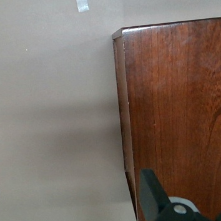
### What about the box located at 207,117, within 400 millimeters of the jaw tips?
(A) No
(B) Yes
B

